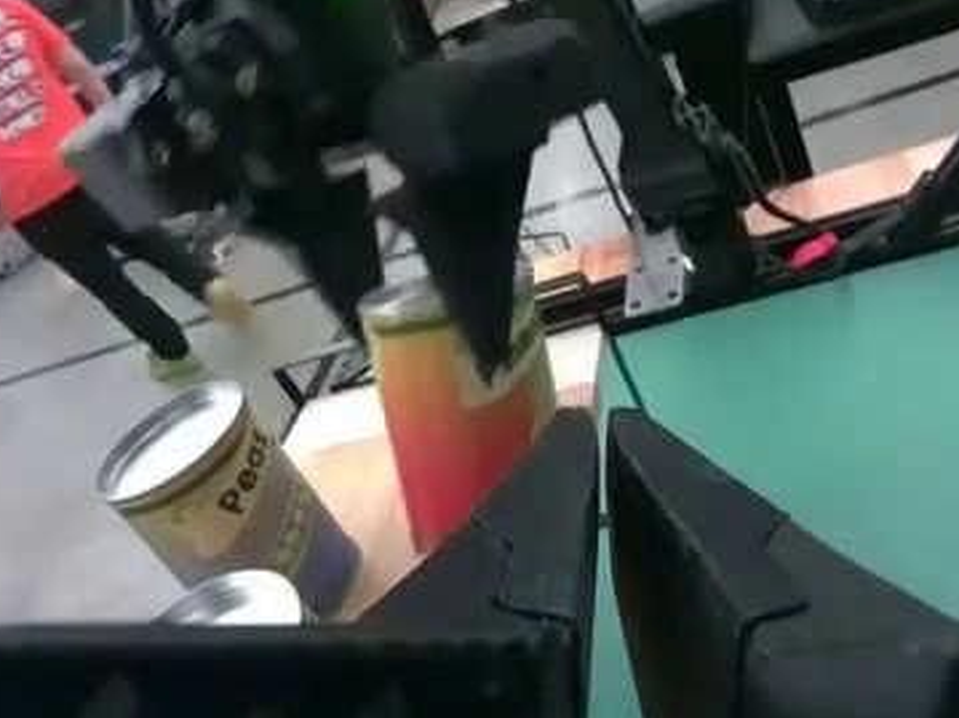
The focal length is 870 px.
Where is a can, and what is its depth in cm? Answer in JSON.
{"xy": [201, 484], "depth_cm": 33.3}
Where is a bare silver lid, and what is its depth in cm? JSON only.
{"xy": [172, 441], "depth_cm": 35.4}
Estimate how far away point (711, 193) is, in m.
0.622
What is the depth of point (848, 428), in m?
0.536
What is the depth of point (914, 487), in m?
0.480
